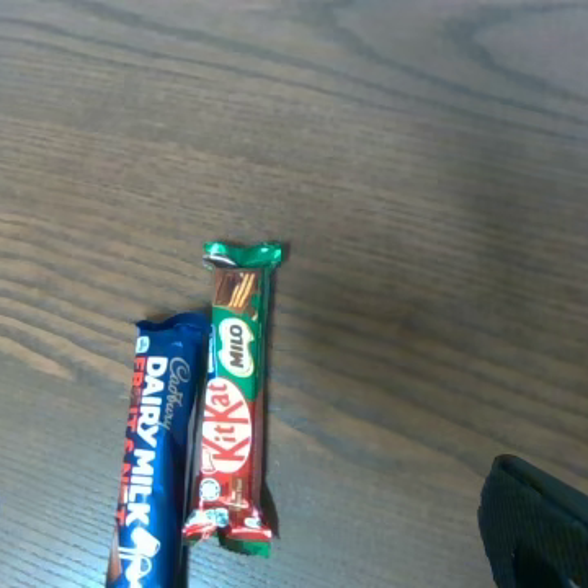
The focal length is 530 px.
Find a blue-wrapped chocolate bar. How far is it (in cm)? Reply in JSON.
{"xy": [172, 340], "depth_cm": 25.0}
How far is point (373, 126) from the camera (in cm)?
29.4
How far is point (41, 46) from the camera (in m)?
0.344
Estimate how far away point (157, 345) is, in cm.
24.9
